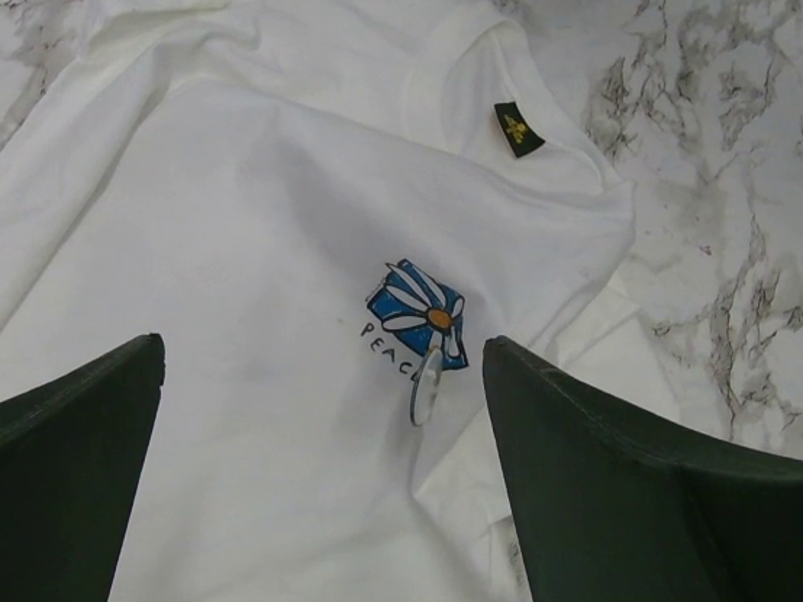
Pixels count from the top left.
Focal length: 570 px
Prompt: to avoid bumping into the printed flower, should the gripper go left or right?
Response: left

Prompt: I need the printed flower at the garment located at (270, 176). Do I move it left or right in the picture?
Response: left

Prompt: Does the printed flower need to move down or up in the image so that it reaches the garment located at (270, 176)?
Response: up

